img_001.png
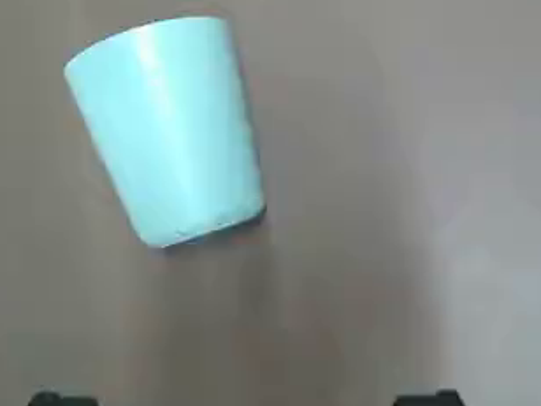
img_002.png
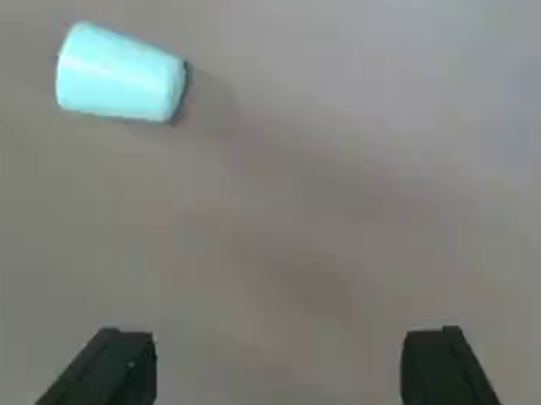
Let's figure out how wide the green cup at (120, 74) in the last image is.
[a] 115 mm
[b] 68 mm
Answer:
b
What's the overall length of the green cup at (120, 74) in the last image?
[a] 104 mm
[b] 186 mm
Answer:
a
